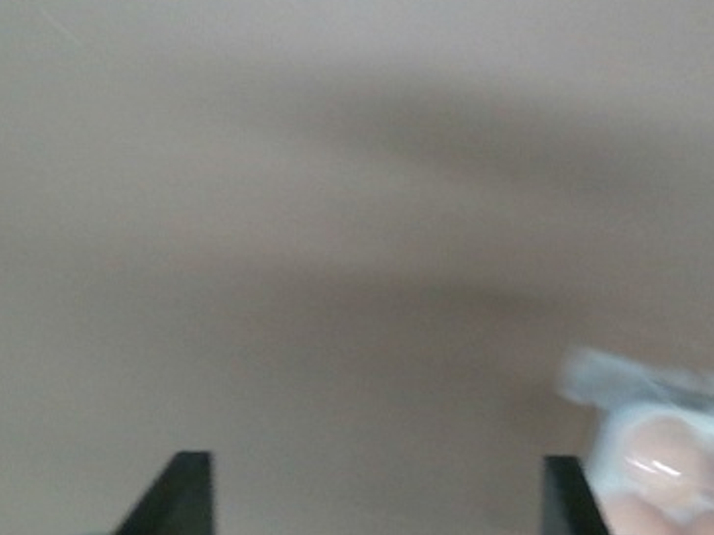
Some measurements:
Q: What is the distance between the point at (363, 204) and the box at pixel (705, 475), measured point to point, in mm? Return JSON.
A: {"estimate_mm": 229}
Q: Depth to the point at (363, 204), please. Answer in mm. Return JSON.
A: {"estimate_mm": 389}
Q: i need the depth for the point at (361, 357)
Answer in mm. Return JSON.
A: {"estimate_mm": 420}
Q: The point at (361, 357) is how far from the point at (79, 306), in mm? Return JSON.
A: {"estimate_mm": 153}
Q: What's the range from the camera to the point at (79, 306), in mm? Return JSON.
A: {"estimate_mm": 422}
Q: Report the depth difference of the point at (481, 479) with respect to the point at (259, 126). Answer in mm. Return JSON.
A: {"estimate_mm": 64}
Q: In this picture, how far from the camera is the box at pixel (705, 475), in mm? Return JSON.
A: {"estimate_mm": 394}
